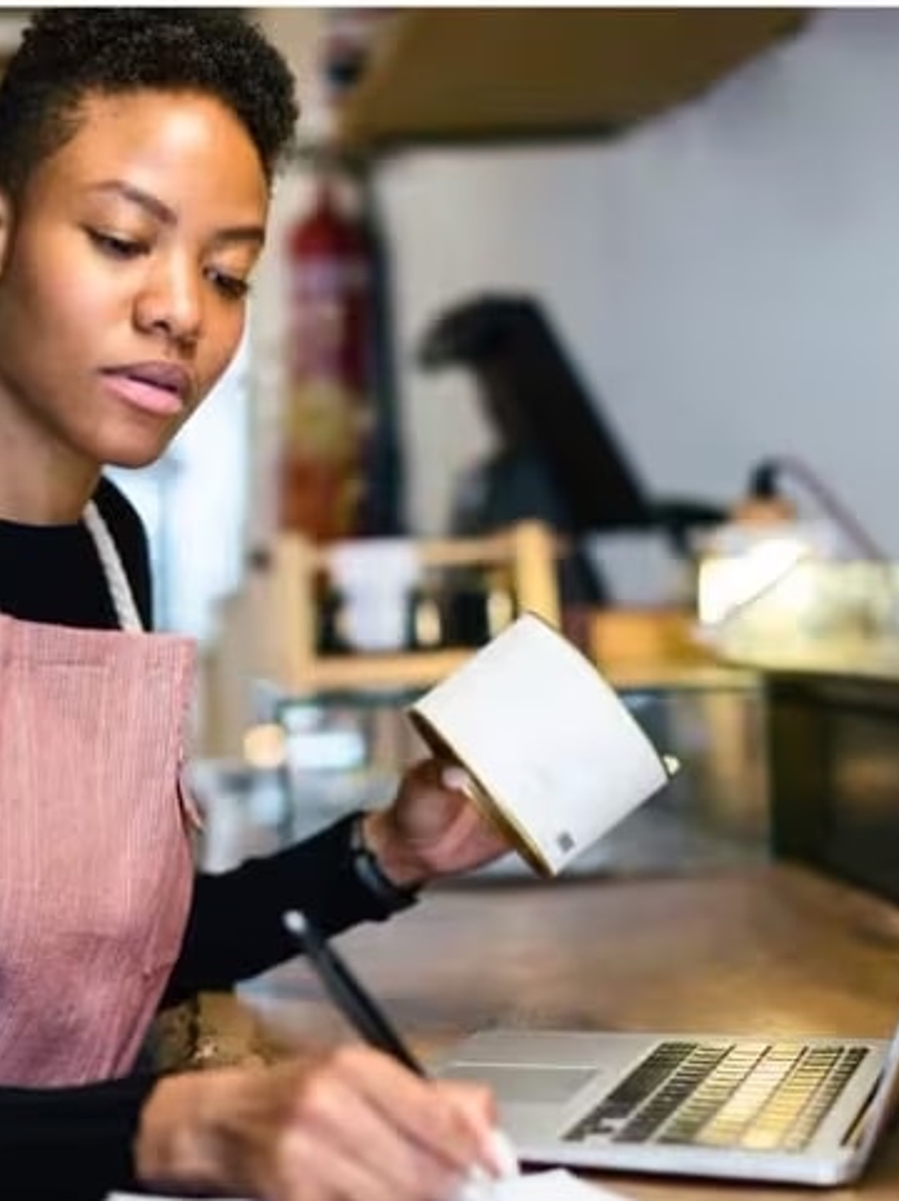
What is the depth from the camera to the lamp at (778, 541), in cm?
271.1
